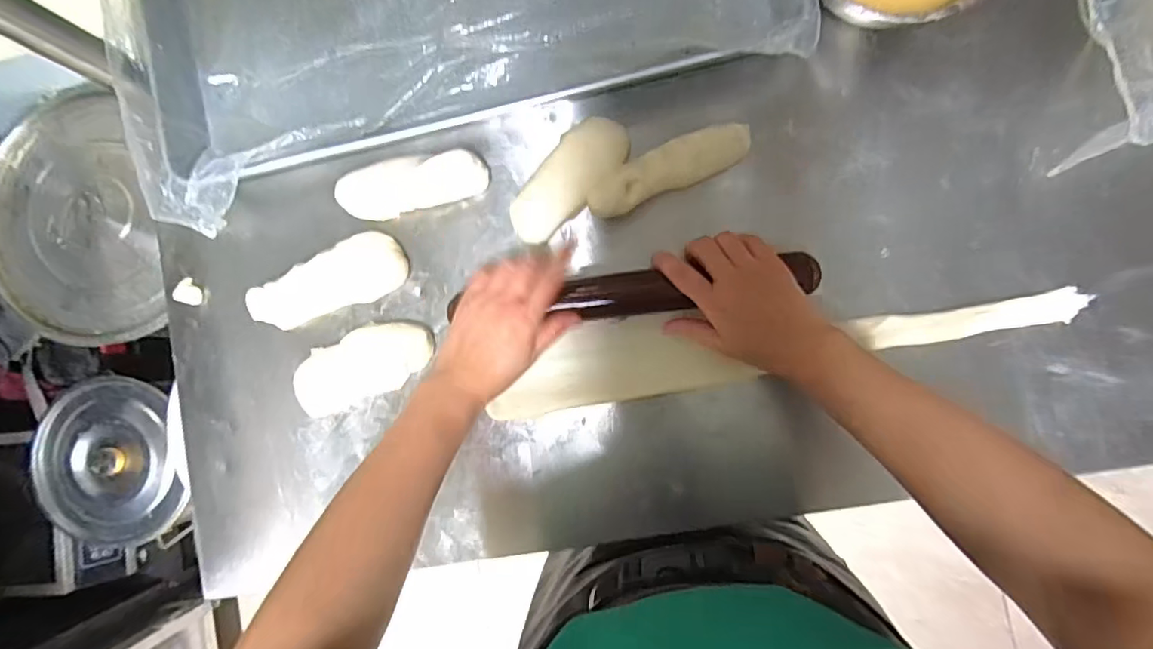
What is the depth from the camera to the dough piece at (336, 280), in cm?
52.6
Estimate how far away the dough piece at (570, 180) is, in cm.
51.4
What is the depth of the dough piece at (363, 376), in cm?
52.9
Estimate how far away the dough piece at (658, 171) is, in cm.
48.6
